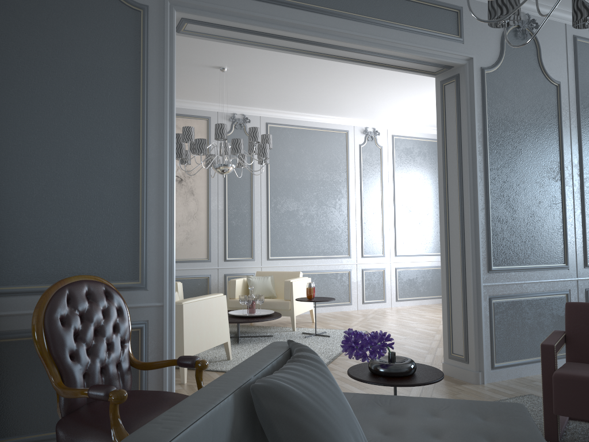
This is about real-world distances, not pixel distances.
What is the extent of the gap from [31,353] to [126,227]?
697 mm

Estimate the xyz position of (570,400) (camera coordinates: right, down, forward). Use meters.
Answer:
(1.21, 0.83, 2.25)

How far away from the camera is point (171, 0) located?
105 inches

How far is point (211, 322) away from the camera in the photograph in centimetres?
394

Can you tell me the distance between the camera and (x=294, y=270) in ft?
22.6

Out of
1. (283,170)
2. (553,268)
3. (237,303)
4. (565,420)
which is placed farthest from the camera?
(283,170)

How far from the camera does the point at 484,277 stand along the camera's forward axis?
3489 mm

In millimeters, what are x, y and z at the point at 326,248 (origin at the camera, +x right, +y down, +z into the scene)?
(446, 506, 7120)

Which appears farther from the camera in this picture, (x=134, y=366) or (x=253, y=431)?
(x=134, y=366)

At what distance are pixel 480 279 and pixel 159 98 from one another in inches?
93.5

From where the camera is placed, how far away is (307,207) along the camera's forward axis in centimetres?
703

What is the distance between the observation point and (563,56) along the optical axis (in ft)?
13.1

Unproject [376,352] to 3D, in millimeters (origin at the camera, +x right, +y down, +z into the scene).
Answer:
(330, 565, 2054)

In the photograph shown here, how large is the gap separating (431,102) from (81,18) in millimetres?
4977

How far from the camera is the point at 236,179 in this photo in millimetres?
6611

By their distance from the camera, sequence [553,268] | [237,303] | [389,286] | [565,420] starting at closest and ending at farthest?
[565,420], [553,268], [237,303], [389,286]

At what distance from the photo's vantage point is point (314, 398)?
109 centimetres

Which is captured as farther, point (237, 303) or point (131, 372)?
point (237, 303)

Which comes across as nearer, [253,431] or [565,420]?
[253,431]

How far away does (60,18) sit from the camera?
2.43 m

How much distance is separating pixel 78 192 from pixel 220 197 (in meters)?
4.09

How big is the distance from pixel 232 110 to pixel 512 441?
5.69 metres

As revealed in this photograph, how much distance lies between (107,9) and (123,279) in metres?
1.33
